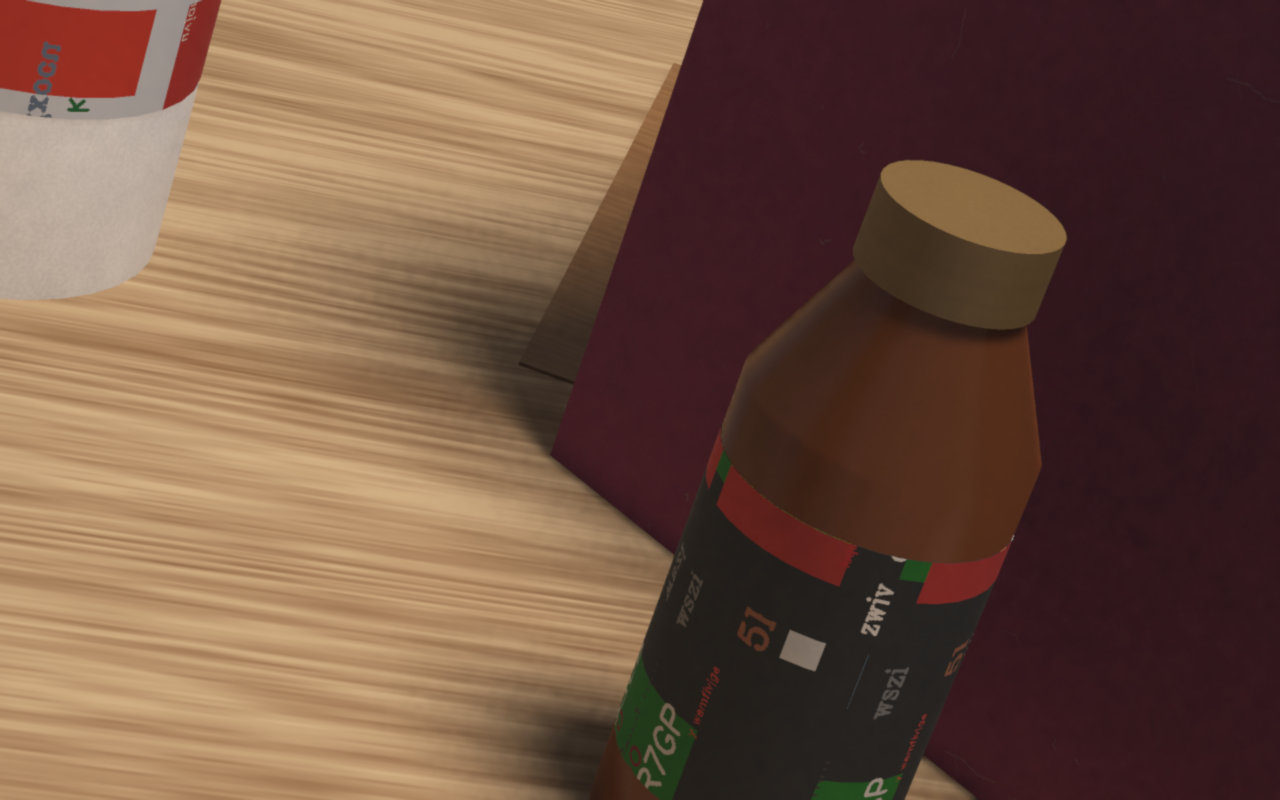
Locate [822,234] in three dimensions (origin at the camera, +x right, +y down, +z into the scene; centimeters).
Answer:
(3.3, -3.0, 58.3)

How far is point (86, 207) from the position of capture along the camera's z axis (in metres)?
0.628

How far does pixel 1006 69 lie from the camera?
55.0 centimetres

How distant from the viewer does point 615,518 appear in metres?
0.626

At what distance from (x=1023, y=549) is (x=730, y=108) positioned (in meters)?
0.101

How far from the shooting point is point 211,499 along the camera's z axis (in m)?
0.585

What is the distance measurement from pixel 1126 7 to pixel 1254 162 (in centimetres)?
3.5

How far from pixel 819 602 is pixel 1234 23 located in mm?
118

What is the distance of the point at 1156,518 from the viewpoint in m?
0.539

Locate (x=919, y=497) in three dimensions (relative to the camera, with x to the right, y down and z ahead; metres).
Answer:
(0.042, 0.015, 0.482)

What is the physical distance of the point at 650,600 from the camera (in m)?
0.602

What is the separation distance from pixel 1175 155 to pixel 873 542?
0.092 m

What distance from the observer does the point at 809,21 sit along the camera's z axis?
58.0cm

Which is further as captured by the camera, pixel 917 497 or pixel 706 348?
pixel 706 348

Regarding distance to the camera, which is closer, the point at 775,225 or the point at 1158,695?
the point at 1158,695

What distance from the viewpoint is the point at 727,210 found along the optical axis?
599mm

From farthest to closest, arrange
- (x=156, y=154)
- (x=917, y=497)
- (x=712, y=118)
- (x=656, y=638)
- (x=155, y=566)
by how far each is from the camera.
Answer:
(x=156, y=154), (x=712, y=118), (x=155, y=566), (x=656, y=638), (x=917, y=497)

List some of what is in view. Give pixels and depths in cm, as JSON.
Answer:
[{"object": "bottle", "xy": [850, 513], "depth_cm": 48.4}]
